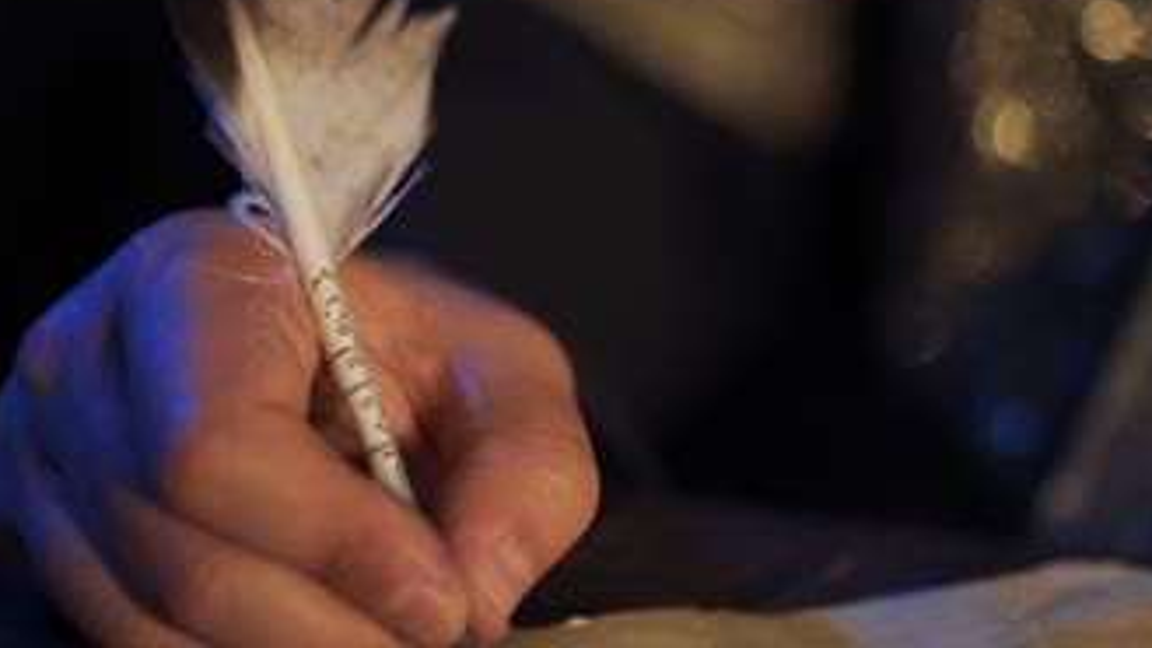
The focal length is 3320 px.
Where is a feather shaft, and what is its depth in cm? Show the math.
Pixel: (316, 267)
Edges: (236, 22), (407, 502)
Apparent size = sqrt((407 - 236)^2 + (502 - 22)^2) = 510 px
Real size: about 8.3 cm
Depth = focal length * real size / apparent size = 3320 * 8.3 / 510 = 54.0 cm
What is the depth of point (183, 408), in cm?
51.8
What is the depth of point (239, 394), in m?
0.518
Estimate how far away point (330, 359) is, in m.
0.532
